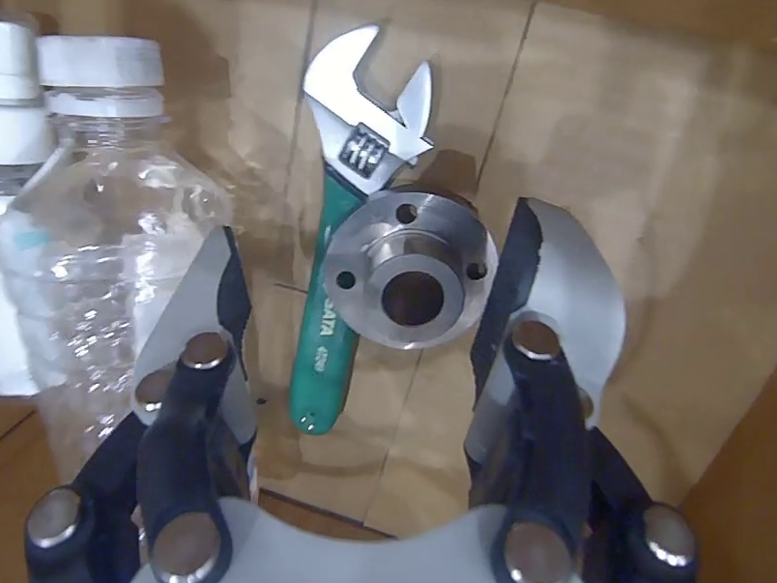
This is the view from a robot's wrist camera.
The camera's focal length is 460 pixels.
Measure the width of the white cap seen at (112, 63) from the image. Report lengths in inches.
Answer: 0.5 in.
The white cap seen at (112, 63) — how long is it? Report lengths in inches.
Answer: 1.2 in.
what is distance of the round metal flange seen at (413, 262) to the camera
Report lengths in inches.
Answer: 4.8 in.
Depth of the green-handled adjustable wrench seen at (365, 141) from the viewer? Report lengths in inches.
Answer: 5.5 in.
